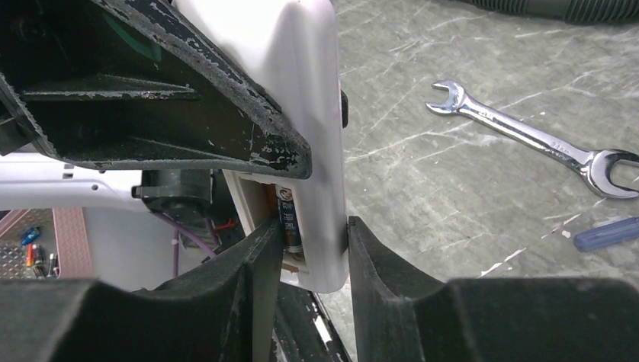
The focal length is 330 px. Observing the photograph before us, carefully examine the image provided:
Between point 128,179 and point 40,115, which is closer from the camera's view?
point 40,115

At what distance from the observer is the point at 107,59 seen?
0.301 ft

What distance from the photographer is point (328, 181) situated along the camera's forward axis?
113 millimetres

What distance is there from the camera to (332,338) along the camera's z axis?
37.6 cm

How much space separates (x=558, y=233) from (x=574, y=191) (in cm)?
4.4

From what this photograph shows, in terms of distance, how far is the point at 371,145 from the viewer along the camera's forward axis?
418 millimetres

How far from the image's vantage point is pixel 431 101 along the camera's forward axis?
15.60 inches

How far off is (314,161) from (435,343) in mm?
74

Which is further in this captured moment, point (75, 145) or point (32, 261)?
point (32, 261)

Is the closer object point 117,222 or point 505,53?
point 505,53

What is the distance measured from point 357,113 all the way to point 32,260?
0.668 m

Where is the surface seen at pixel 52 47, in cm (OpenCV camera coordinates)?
(-7.4, -3.7, 9.2)

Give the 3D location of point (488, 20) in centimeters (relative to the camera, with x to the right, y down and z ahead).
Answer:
(20.6, -19.6, 39.5)

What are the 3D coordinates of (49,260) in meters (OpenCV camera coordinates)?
(-0.498, 0.146, 0.615)

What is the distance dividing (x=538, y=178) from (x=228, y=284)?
35.5cm

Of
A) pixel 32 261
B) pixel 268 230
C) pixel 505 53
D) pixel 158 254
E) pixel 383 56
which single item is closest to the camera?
pixel 268 230

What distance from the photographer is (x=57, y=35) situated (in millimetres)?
92

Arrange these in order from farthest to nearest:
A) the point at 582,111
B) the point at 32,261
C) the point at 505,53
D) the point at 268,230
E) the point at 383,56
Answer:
the point at 32,261 → the point at 383,56 → the point at 505,53 → the point at 582,111 → the point at 268,230

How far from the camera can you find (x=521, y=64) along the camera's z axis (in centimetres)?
36.6

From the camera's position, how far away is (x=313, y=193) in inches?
4.49

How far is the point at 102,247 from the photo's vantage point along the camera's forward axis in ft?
1.898

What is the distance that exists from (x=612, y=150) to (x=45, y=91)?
41.1cm

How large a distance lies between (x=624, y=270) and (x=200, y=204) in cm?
41.7
